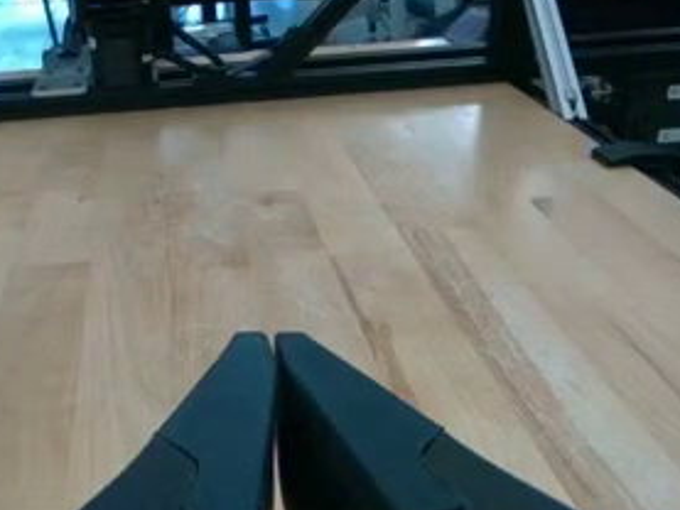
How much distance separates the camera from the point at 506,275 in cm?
45.4

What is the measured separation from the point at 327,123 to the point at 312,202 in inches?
6.23

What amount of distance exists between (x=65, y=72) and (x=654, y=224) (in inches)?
20.52

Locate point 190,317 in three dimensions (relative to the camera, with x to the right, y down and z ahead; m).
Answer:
(-0.079, 0.033, 0.410)

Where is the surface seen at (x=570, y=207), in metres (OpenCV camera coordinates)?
(0.140, -0.031, 0.532)

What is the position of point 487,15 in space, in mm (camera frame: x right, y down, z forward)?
(135, -228, 784)

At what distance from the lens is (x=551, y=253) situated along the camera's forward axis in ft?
1.57

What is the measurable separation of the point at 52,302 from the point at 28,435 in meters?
0.11

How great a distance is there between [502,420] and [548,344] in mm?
64

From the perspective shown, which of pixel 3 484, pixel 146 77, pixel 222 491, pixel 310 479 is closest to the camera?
pixel 222 491

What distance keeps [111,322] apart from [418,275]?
16.8 centimetres

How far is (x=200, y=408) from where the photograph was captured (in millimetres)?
81

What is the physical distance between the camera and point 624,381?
14.83 inches

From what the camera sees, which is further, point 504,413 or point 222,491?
point 504,413

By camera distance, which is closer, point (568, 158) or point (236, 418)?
point (236, 418)

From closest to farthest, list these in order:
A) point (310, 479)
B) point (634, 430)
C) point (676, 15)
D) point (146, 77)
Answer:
1. point (310, 479)
2. point (634, 430)
3. point (146, 77)
4. point (676, 15)

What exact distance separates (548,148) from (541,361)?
275 millimetres

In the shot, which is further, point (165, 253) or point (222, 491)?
point (165, 253)

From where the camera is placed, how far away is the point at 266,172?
1.891 ft

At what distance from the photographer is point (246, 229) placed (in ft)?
1.64

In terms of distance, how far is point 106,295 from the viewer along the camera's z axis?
0.43 meters

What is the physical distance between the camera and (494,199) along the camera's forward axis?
1.777ft

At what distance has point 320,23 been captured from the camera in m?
0.71
